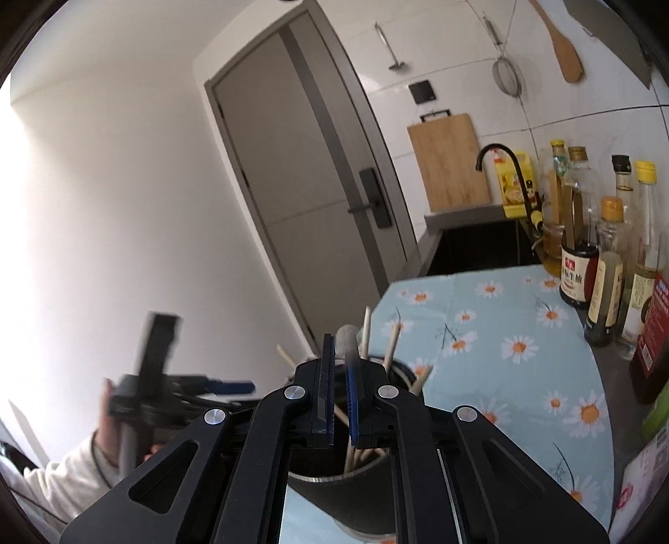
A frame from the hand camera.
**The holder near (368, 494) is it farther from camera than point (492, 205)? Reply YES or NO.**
NO.

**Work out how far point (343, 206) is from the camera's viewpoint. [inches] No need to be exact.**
47

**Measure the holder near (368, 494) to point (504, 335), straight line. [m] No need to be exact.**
0.34

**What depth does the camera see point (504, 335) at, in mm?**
331

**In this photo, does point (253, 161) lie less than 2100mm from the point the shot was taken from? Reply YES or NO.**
YES.

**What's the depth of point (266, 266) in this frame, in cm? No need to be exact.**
165

